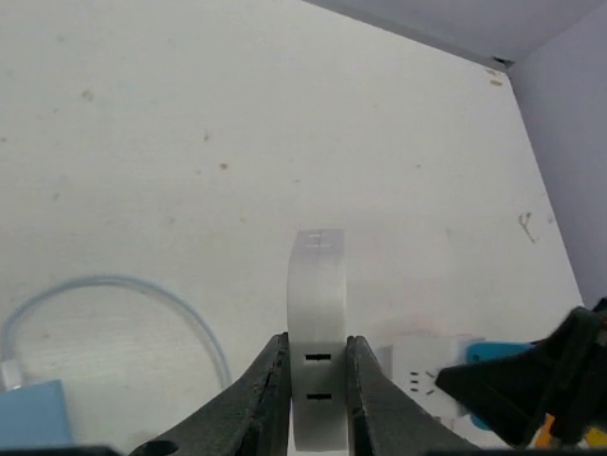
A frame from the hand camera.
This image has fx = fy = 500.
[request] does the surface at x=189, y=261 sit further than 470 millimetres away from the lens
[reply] nope
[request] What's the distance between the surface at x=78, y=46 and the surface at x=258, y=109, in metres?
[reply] Estimated: 0.147 metres.
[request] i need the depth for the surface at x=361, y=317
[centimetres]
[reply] Estimated at 44.1 centimetres.
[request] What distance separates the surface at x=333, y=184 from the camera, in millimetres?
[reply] 481 millimetres from the camera.
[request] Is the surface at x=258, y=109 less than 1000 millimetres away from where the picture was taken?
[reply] yep
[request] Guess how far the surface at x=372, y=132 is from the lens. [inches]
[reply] It's 21.4 inches away.
